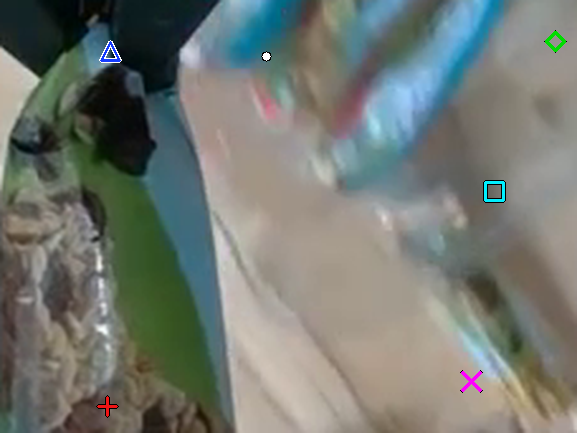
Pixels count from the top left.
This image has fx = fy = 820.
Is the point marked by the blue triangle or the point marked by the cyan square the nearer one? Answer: the point marked by the blue triangle
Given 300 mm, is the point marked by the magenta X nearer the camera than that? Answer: no
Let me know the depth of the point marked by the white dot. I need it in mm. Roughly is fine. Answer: 343 mm
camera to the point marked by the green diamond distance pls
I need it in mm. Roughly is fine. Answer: 356 mm
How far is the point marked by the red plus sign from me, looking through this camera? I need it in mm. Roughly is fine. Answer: 92 mm
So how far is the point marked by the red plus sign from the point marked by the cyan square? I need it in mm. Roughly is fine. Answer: 313 mm
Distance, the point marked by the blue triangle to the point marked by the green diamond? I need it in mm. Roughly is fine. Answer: 299 mm
